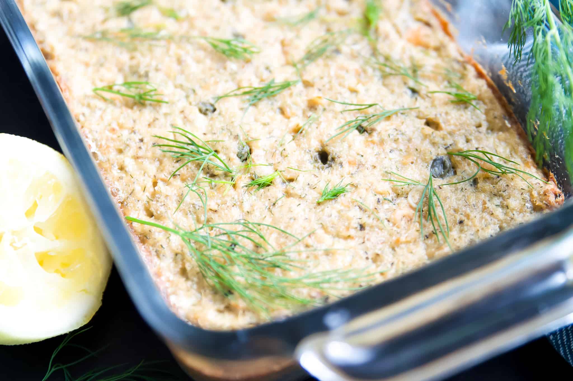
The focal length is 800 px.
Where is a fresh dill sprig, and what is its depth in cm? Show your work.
Location: (256, 264)
Edges: (125, 218), (359, 288)
Size in the image = sqrt((359 - 125)**2 + (288 - 218)**2) = 244 px
Real size ~ 7.2 cm
Depth = focal length * real size / size in the image = 800 * 7.2 / 244 = 23.6 cm
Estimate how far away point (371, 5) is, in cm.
30.4
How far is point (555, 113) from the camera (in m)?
0.261
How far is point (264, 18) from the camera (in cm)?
30.0
